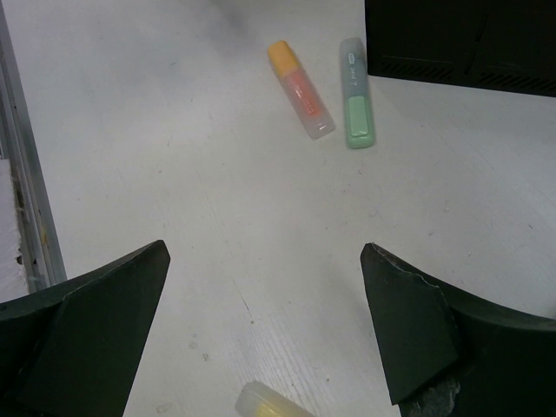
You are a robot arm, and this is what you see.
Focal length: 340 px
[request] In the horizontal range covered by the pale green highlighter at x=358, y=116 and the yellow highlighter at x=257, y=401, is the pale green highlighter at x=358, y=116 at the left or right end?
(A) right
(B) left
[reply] A
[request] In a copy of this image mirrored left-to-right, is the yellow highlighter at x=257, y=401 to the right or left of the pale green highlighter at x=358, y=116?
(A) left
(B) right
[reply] B
